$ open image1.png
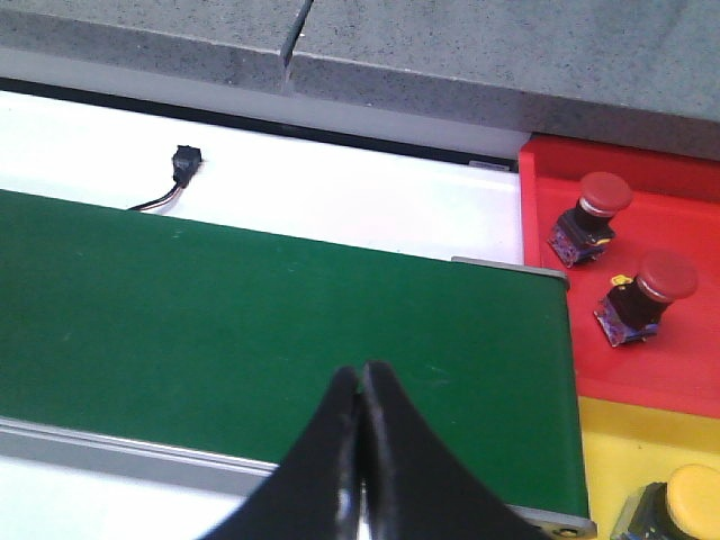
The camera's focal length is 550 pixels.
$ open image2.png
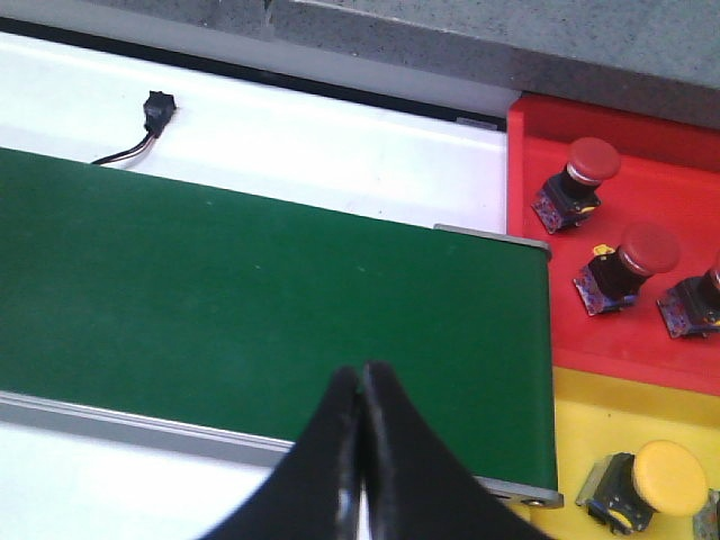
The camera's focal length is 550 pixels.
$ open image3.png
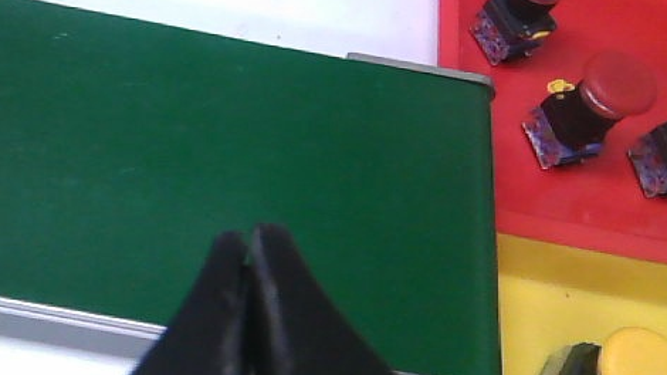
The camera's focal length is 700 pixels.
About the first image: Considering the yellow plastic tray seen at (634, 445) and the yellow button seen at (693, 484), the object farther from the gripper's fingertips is the yellow plastic tray.
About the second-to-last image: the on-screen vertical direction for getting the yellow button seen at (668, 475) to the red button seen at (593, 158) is up
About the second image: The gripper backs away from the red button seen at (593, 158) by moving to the left.
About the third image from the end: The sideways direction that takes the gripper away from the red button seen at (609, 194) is left.
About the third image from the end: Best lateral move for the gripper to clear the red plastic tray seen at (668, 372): left.
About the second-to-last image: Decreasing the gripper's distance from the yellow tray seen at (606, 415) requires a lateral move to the right.
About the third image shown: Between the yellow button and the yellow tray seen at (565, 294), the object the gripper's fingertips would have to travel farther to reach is the yellow tray.
